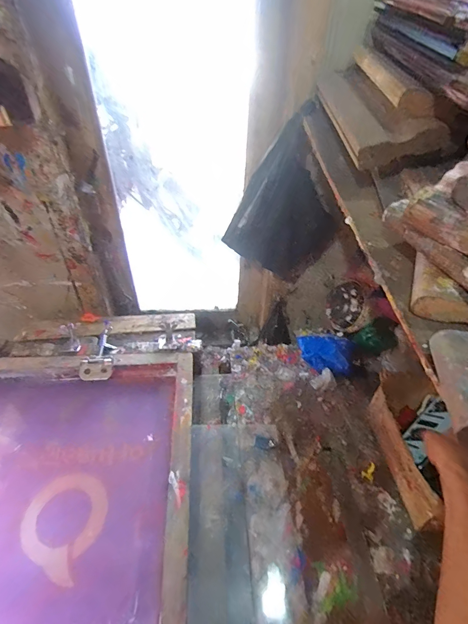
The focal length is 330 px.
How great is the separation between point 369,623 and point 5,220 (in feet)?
2.859

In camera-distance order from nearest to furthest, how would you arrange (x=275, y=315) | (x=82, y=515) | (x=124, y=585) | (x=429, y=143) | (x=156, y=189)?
(x=429, y=143) → (x=124, y=585) → (x=82, y=515) → (x=156, y=189) → (x=275, y=315)

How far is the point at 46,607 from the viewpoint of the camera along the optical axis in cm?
41.9

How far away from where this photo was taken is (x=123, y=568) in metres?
0.452

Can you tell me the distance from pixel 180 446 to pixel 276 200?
0.467 meters

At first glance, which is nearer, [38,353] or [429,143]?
[429,143]

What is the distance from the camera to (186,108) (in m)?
0.868

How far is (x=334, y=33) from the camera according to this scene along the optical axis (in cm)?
49.8

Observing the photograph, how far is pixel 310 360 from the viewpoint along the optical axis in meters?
0.721

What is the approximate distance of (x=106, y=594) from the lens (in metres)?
0.431

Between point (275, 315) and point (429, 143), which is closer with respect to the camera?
point (429, 143)

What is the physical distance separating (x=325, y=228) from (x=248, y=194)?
20.3 cm

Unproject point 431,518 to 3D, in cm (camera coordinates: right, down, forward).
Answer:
(27.4, 28.7, 46.0)

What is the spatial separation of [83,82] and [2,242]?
0.349 metres

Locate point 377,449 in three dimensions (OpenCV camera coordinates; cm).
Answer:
(25.4, 24.3, 58.5)

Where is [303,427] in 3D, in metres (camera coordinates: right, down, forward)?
(0.129, 0.214, 0.617)

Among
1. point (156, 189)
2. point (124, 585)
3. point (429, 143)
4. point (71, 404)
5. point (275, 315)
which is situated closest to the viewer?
point (429, 143)

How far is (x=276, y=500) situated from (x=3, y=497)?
0.418m

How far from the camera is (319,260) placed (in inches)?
30.55

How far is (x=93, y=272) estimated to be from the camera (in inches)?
29.53

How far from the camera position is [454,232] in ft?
0.772

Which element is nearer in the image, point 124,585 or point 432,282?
point 432,282

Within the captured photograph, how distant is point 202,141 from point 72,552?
0.989 m
